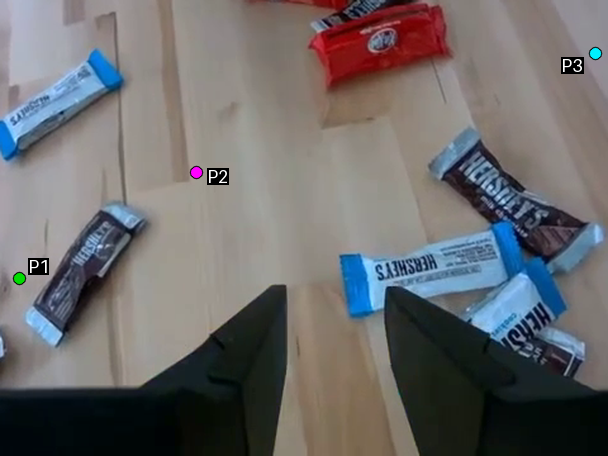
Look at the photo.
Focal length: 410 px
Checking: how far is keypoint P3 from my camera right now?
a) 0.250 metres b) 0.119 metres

a

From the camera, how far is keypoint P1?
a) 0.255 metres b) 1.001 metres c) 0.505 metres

a

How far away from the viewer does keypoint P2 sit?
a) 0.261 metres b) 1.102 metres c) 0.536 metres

a

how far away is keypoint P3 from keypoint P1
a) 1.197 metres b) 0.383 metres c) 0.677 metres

b

